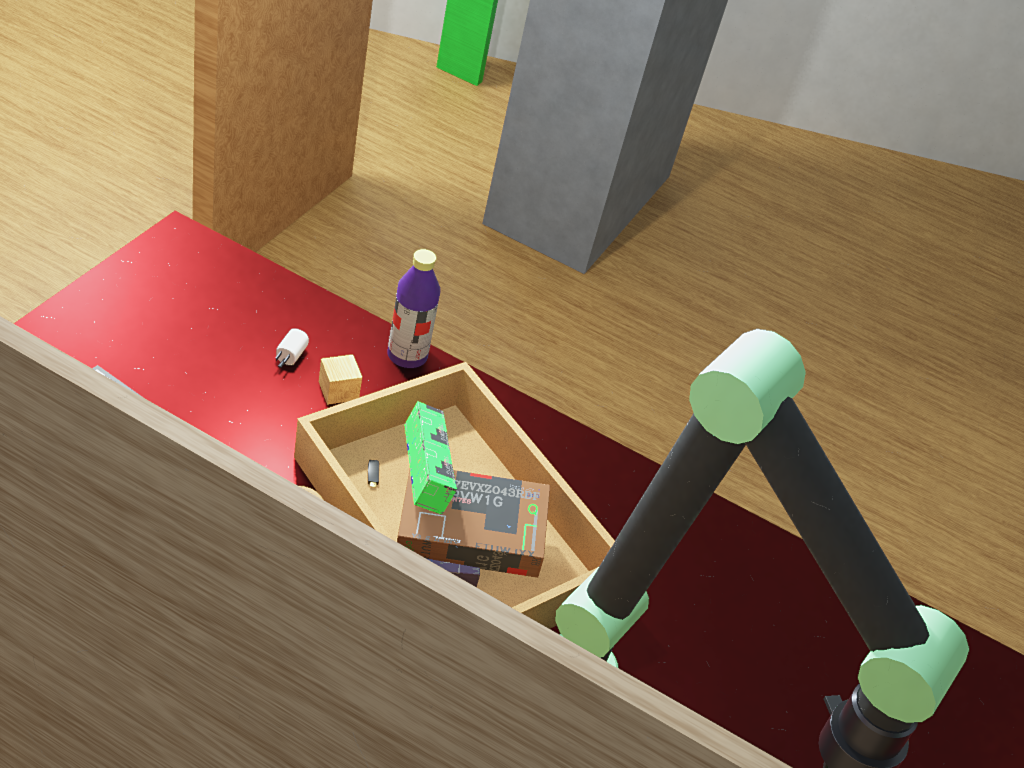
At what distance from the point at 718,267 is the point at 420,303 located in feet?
5.80

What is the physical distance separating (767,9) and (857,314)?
3.287 feet

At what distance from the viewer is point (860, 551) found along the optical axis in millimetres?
1111

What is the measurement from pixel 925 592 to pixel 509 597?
4.703ft

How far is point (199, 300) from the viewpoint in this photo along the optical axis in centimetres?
184.1

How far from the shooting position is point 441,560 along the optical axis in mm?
1547

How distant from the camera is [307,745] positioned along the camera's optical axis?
1.10 metres

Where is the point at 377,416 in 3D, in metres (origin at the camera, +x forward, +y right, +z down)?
(1.691, -0.181, 0.044)

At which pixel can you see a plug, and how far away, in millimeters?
[291,347], 1763 millimeters

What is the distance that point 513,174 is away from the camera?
315.1cm

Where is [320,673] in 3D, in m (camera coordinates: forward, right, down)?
(1.017, -0.155, 0.234)

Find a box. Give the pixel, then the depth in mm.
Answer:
[482,525], 1540 mm

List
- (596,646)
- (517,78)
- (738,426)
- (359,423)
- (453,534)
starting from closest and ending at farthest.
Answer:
(738,426), (596,646), (453,534), (359,423), (517,78)

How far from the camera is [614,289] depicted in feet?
10.52

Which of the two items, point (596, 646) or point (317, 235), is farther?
point (317, 235)

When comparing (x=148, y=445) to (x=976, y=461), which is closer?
(x=148, y=445)

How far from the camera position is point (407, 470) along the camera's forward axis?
1680 mm

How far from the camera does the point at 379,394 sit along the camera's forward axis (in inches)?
65.72

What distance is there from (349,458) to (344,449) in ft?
0.06
